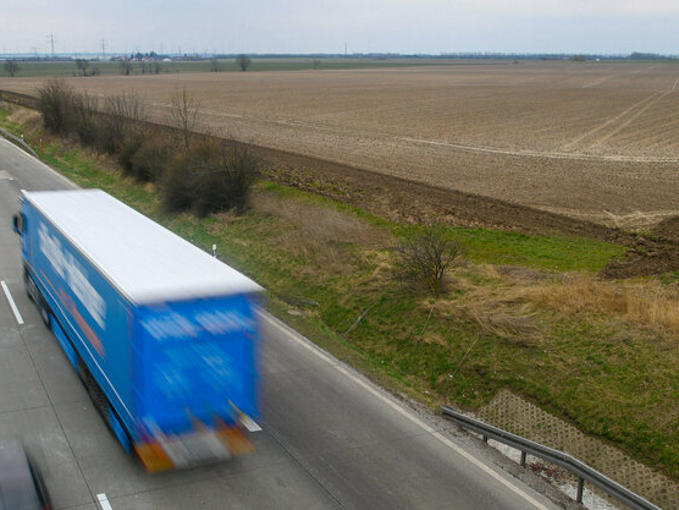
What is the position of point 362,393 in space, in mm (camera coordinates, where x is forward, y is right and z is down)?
(11818, 394, 2450)

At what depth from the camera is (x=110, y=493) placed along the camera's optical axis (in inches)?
336

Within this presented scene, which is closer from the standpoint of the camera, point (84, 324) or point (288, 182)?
point (84, 324)

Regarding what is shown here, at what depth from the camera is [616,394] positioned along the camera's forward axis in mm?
11258

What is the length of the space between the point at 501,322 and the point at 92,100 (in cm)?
4354

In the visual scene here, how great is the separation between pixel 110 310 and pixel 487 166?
89.1ft

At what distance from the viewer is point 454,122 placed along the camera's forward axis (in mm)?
54083

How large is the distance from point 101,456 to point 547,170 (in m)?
27.5

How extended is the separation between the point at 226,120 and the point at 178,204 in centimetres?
3194

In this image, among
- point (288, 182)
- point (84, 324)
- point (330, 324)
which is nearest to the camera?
point (84, 324)

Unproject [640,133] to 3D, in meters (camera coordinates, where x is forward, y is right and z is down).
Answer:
(46.22, 20.48, -8.24)

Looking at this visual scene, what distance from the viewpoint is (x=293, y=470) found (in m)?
9.35

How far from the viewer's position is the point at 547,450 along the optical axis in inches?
370

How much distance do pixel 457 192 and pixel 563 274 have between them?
1052 cm

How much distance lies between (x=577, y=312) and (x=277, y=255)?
29.7 feet

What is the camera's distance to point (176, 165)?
25095 millimetres

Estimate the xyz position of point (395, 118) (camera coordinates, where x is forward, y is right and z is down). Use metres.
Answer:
(58.11, 4.80, -11.91)

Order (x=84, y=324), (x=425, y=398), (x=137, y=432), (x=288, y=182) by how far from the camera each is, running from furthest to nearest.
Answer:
(x=288, y=182)
(x=425, y=398)
(x=84, y=324)
(x=137, y=432)

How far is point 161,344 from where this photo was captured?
7.92 m

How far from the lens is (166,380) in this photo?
799cm

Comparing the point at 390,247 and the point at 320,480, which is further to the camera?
the point at 390,247

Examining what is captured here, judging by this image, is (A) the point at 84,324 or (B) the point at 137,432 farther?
(A) the point at 84,324

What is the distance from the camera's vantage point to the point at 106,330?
29.6ft
